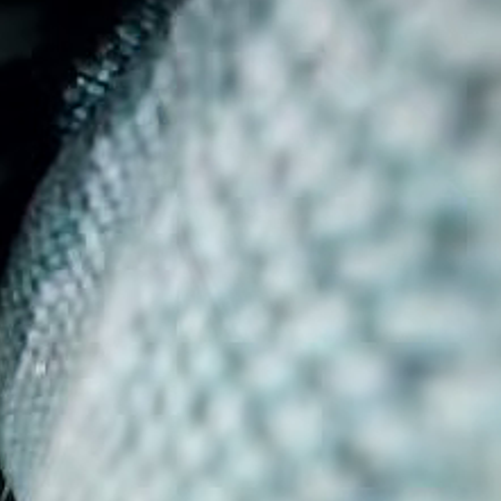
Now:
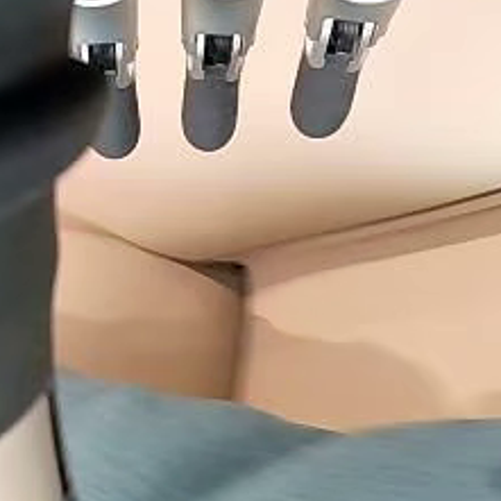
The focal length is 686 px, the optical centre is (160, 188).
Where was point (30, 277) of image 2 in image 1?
on the gripper
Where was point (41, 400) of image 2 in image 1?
on the gripper
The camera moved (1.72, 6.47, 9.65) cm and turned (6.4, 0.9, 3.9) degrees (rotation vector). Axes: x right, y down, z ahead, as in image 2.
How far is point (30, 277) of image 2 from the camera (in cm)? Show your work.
In image 1: it moves with the camera, so can't triangulate
Depth ≈ 6.8 cm
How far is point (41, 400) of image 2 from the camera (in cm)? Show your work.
In image 1: it moves with the camera, so can't triangulate
Depth ≈ 7.5 cm
